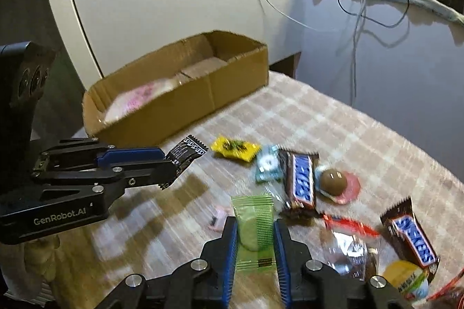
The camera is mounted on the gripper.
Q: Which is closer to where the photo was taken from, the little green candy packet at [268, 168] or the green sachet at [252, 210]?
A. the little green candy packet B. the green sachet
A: B. the green sachet
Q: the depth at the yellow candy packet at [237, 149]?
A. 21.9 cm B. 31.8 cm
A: A. 21.9 cm
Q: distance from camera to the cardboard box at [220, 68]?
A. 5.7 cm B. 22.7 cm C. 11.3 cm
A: B. 22.7 cm
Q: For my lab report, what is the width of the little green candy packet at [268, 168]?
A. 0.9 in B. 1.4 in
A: A. 0.9 in
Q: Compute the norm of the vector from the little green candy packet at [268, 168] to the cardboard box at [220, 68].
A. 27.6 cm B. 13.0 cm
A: B. 13.0 cm
